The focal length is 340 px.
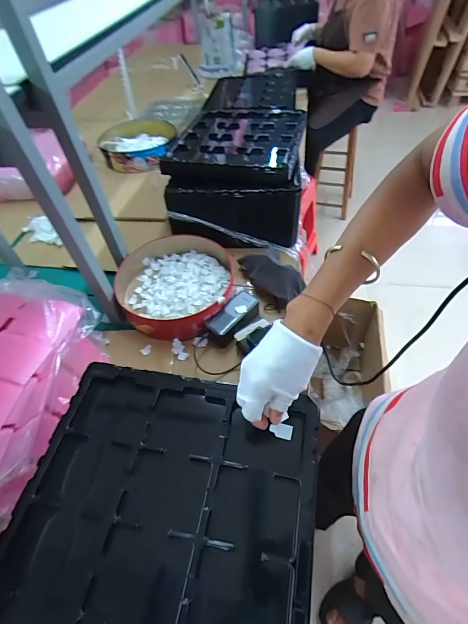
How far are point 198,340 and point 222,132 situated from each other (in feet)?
2.04

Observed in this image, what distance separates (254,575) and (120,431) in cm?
22.7

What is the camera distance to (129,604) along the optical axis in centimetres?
34.0

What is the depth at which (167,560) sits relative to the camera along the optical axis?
0.36 meters

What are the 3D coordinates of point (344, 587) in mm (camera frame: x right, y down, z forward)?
(314, 783, 972)

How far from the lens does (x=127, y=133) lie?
1.30 meters

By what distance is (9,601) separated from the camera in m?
0.35

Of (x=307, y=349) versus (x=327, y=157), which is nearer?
(x=307, y=349)

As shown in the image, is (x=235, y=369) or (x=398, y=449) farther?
(x=235, y=369)

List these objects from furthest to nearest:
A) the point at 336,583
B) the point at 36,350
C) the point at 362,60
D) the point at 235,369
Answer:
the point at 362,60, the point at 336,583, the point at 235,369, the point at 36,350

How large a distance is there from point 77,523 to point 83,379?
0.18 metres

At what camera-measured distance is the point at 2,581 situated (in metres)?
0.36

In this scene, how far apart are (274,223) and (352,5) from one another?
3.916 ft

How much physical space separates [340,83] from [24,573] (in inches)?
72.53

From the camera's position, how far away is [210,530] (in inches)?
14.87

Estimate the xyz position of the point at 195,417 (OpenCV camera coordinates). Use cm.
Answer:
(-5.1, 14.1, 45.7)

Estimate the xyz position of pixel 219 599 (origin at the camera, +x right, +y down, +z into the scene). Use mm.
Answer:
(-14, 285, 340)

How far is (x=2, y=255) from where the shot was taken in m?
0.89

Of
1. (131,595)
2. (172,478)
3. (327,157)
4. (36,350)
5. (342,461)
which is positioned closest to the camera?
(131,595)

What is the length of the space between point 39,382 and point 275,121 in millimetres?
924

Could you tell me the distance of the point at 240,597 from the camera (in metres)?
0.34

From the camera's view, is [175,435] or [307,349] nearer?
[307,349]

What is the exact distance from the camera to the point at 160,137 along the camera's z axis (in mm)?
1329
